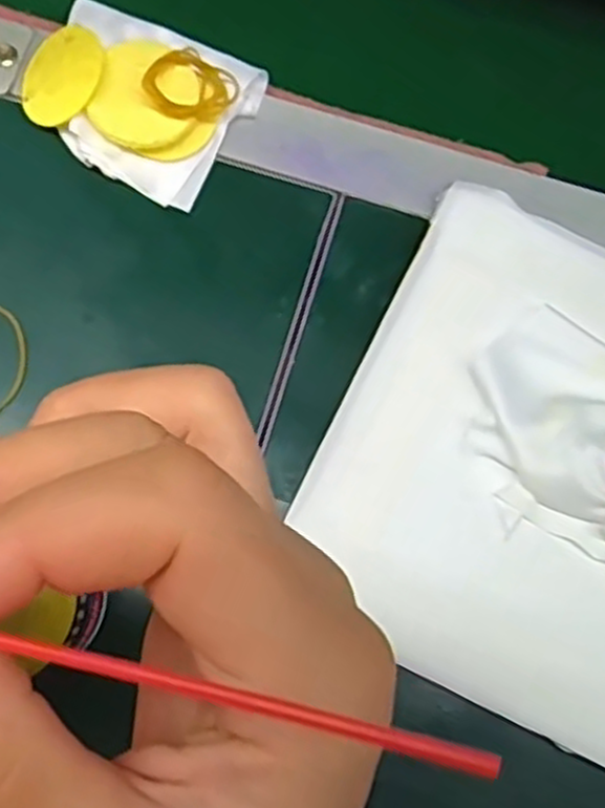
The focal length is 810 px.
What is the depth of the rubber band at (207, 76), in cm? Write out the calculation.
Endpoints: (150, 64), (224, 112)
Physical span ~ 4.2 cm
Span in the image = sqrt((224 - 150)**2 + (112 - 64)**2) = 88 px
Depth = focal length * physical span / span in the image = 810 * 4.2 / 88 = 38.7 cm
